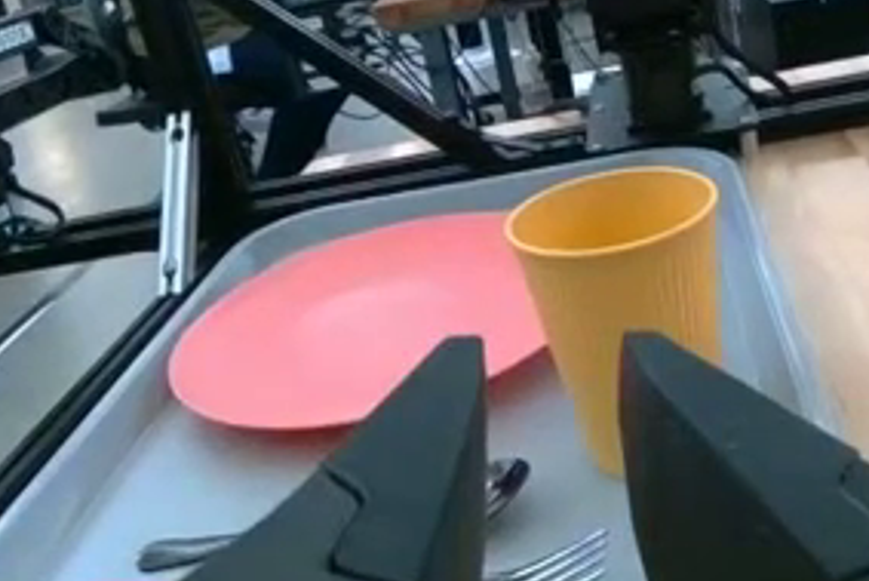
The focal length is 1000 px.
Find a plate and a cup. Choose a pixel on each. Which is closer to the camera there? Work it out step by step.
Plate: pixel (302, 348), depth: about 57.5 cm
Cup: pixel (609, 216), depth: about 41.4 cm
Depths: 41.4 < 57.5
Answer: cup
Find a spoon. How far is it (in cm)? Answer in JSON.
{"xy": [164, 554], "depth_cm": 42.0}
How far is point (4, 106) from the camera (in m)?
0.938
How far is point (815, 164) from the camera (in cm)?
67.7
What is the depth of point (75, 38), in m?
1.089
